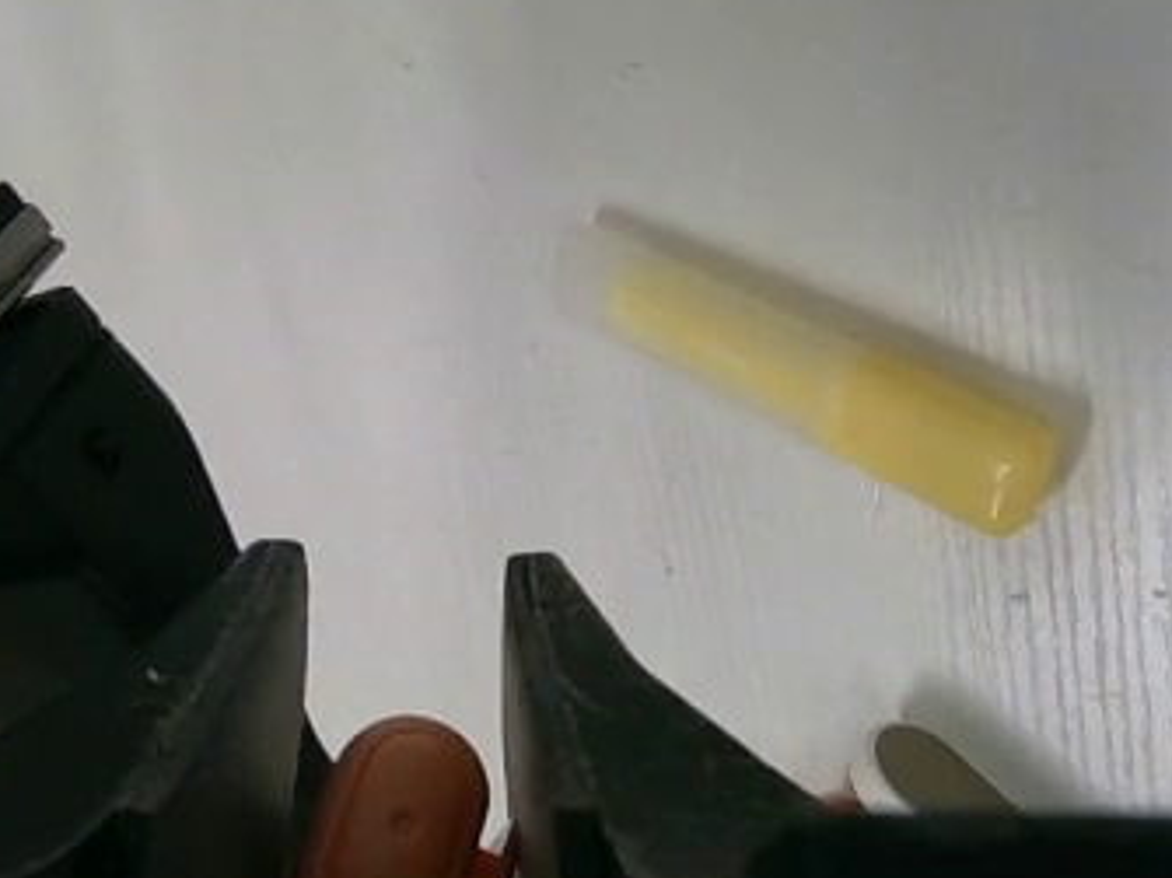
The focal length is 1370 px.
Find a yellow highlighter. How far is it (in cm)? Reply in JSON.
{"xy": [960, 449], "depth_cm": 25.5}
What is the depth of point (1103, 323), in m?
0.248
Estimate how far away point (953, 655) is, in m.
0.285
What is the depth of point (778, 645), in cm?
31.4
